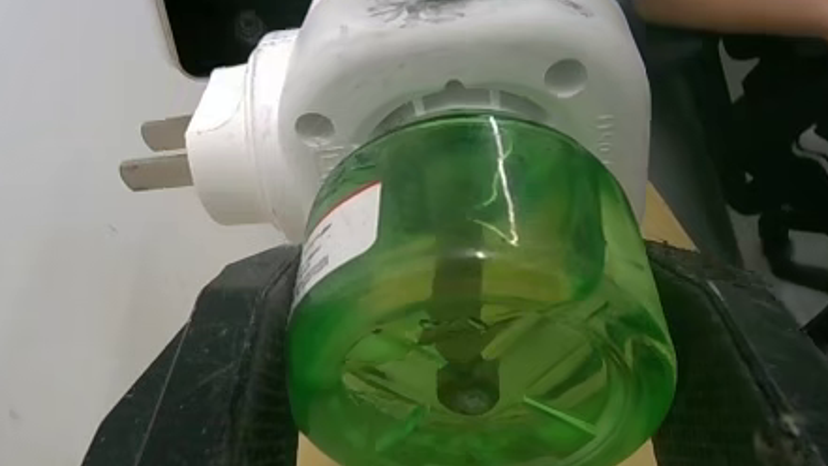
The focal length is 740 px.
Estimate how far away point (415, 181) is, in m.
0.079
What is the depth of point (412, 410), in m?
0.079
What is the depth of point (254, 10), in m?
0.181
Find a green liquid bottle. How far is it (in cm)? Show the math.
Pixel: (483, 350)
Endpoints: (295, 306), (658, 306)
Apparent span = 658 - 295 = 363 px
True span ≈ 3.6 cm
Distance = focal length * true span / apparent span = 740 * 3.6 / 363 = 7.3 cm
